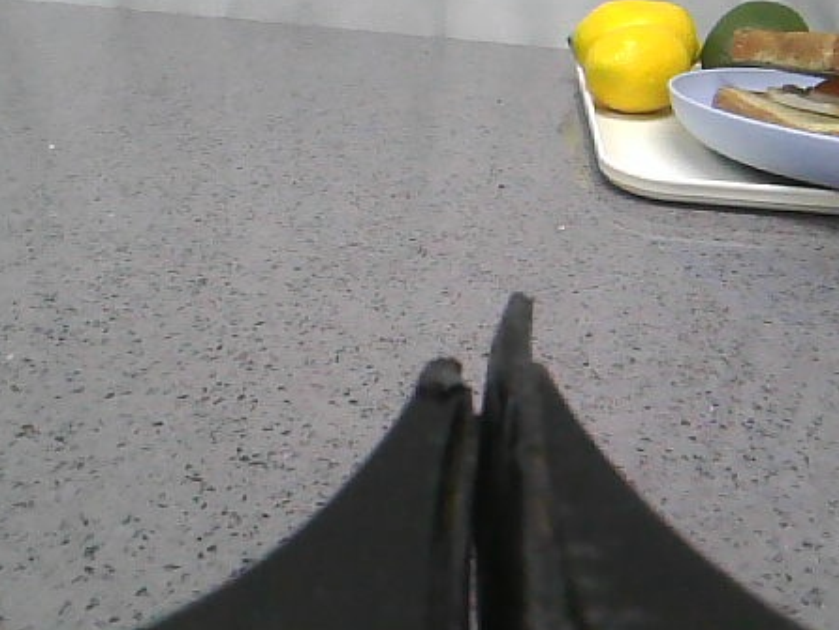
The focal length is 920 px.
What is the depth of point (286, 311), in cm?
32.6
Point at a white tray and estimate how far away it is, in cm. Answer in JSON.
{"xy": [649, 155], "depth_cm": 52.5}
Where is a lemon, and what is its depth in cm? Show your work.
Position in the image: (633, 61)
Edge pixels: (585, 68), (687, 68)
Apparent span = 687 - 585 = 102 px
Real span ≈ 6.5 cm
Distance from the camera = focal length * real span / apparent span = 920 * 6.5 / 102 = 58.6 cm
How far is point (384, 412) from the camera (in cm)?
27.4
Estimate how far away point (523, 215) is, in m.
0.425
